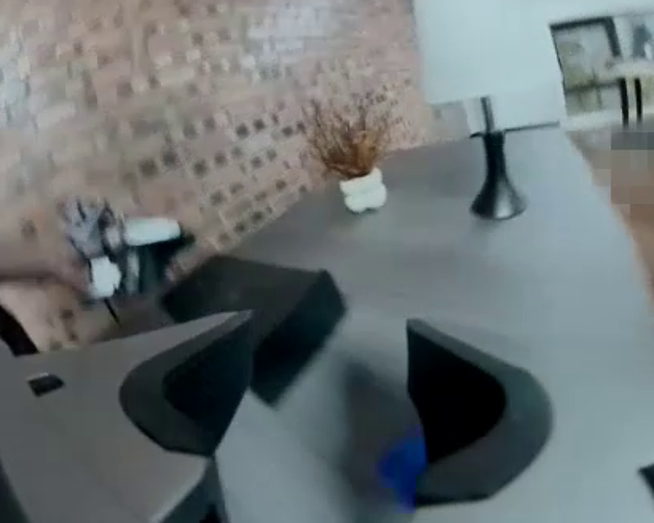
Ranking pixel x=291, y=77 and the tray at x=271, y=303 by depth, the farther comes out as pixel x=291, y=77.
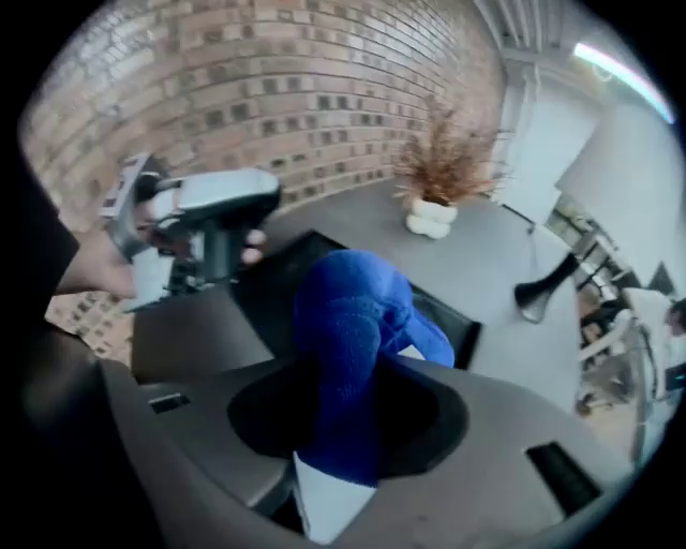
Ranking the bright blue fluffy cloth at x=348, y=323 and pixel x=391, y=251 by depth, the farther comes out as pixel x=391, y=251.
